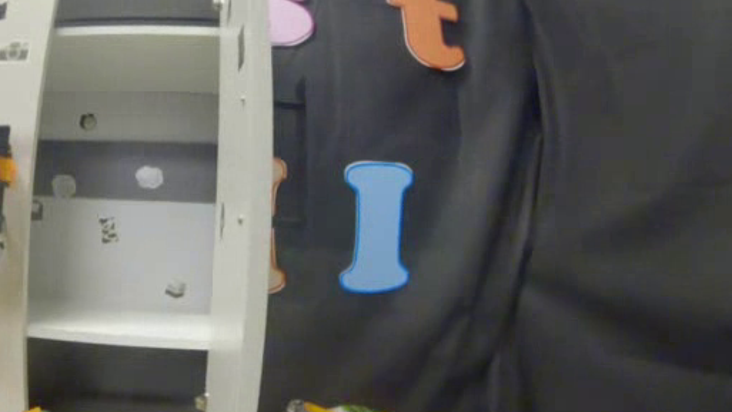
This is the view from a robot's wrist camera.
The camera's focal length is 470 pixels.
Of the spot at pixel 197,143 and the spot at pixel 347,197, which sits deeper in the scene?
spot at pixel 347,197
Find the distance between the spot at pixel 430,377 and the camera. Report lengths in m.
1.069
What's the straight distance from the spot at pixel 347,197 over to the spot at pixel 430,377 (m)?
0.538
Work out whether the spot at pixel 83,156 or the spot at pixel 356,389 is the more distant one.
spot at pixel 356,389
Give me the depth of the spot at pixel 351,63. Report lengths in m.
1.063
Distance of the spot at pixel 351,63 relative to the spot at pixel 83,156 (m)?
0.663
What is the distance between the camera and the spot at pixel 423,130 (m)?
1.103
